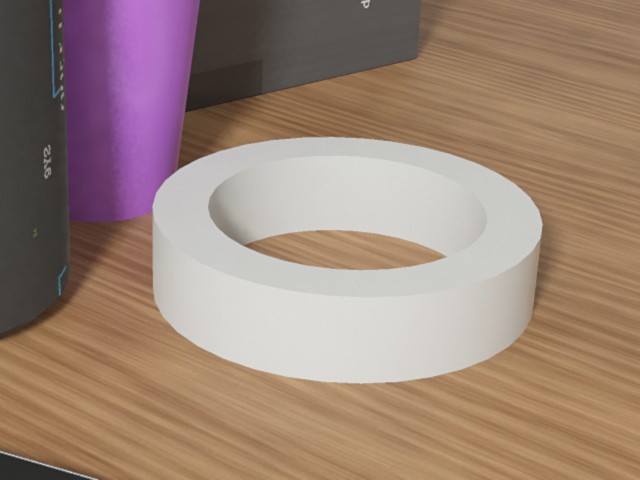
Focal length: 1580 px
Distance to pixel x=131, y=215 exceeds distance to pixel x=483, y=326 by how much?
approx. 7.5cm
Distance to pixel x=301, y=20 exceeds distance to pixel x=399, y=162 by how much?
approx. 11.6cm
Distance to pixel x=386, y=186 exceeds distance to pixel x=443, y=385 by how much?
approx. 7.3cm
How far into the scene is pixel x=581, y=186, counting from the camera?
approx. 51.5cm
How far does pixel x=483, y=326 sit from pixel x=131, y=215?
approx. 12.7cm
